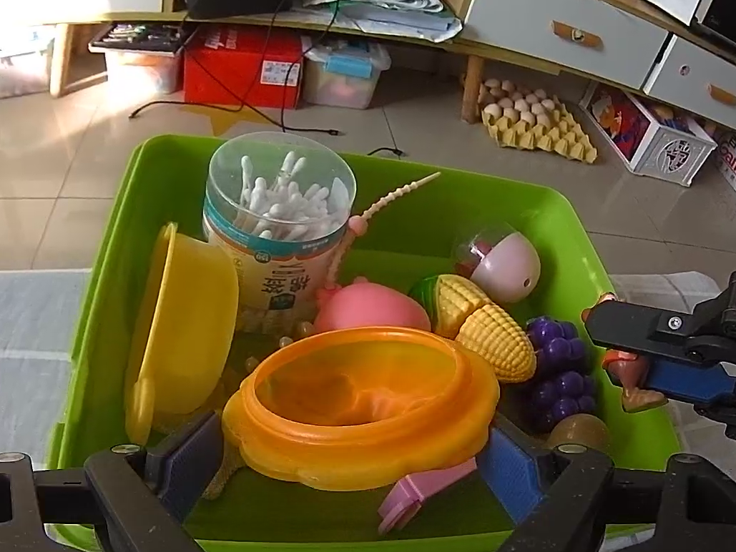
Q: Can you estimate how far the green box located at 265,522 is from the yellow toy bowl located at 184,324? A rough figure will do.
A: about 92mm
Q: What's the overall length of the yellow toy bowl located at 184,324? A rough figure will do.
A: about 72mm
